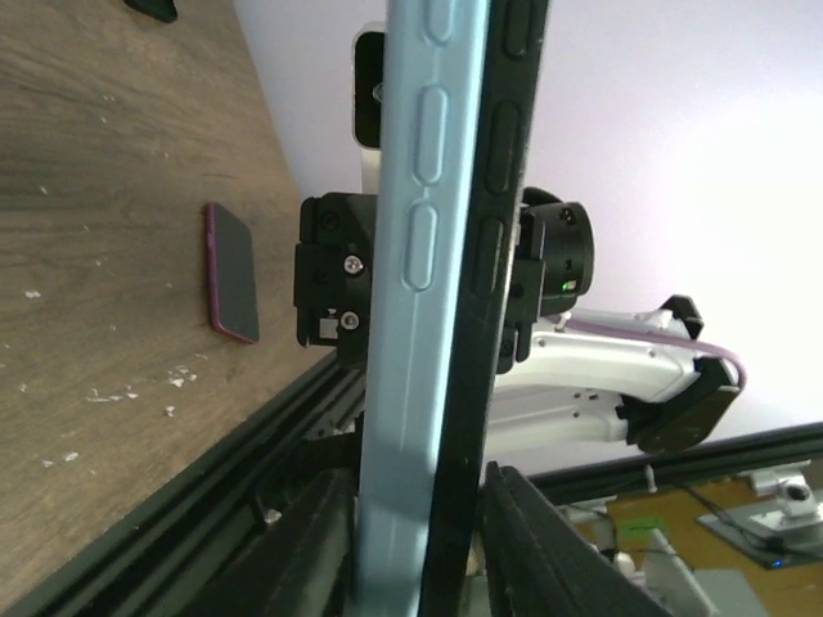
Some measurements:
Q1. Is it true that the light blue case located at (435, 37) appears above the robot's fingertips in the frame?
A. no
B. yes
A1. B. yes

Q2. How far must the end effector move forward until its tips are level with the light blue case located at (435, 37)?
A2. 0.2 in

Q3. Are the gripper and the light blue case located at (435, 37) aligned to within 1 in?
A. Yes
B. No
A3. B. No

